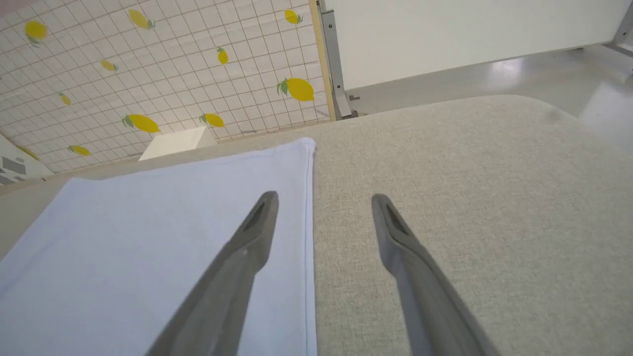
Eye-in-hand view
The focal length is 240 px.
grey table (x, y): (x=470, y=198)
point (x=379, y=183) observed depth: 26.2 centimetres
point (x=490, y=138) observed depth: 28.9 centimetres
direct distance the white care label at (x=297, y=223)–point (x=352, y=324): can't see any white care label
